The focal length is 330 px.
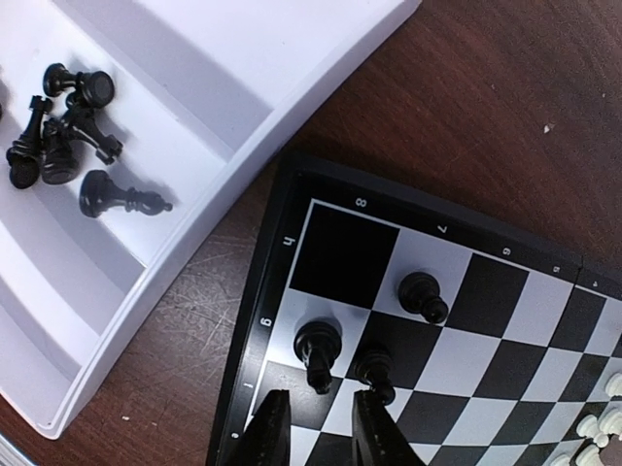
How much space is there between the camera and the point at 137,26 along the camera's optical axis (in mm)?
109

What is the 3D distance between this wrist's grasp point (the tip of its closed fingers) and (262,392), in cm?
4.1

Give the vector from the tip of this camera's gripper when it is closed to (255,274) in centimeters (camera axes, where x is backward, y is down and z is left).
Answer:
(-2.3, -3.9, 2.3)

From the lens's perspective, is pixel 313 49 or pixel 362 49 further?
pixel 313 49

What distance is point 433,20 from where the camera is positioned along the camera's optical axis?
115mm

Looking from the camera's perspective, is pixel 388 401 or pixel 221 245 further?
pixel 221 245

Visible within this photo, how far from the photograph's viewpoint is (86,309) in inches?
4.06

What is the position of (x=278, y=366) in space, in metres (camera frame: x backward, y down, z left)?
(-0.121, 0.053, 0.015)

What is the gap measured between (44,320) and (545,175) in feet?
0.866

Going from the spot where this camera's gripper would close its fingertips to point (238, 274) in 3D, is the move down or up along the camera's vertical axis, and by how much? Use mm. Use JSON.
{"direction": "up", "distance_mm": 37}

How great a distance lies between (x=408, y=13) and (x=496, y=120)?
0.059 meters

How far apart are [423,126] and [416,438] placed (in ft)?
0.462

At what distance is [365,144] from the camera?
12.4 centimetres

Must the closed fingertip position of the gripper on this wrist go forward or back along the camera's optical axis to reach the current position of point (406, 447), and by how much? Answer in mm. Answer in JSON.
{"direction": "back", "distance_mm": 31}

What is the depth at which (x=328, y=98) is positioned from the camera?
122 millimetres

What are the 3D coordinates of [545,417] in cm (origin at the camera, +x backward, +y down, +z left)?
(-13.3, 10.6, -13.0)

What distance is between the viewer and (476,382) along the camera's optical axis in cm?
12.6

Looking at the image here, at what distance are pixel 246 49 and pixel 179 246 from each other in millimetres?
79

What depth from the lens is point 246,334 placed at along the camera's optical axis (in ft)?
0.390

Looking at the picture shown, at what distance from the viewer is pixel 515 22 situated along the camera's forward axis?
0.115 m

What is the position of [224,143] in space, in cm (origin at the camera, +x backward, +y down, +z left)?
(-11.9, -3.3, 3.4)

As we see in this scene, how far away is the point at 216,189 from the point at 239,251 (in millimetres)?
48

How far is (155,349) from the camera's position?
5.40 inches

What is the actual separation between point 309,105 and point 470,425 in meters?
0.161
